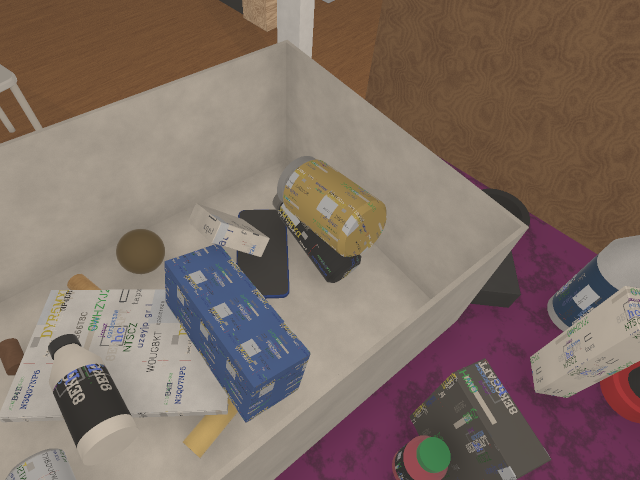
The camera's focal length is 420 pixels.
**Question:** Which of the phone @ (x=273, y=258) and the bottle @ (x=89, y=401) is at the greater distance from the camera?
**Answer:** The phone.

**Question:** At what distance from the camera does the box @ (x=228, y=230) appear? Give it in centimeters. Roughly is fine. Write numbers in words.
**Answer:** Fifty-four centimetres.

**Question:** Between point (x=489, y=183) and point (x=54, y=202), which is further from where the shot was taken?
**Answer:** Point (x=489, y=183).

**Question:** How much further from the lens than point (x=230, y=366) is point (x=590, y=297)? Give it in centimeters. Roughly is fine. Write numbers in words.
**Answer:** Nine centimetres.

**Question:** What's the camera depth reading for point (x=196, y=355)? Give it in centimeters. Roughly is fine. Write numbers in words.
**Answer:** Fifty-one centimetres.

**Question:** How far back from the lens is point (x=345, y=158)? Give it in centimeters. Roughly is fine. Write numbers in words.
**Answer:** Sixty-one centimetres.

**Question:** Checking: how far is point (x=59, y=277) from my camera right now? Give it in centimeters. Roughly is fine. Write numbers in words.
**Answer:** Fifty-nine centimetres.

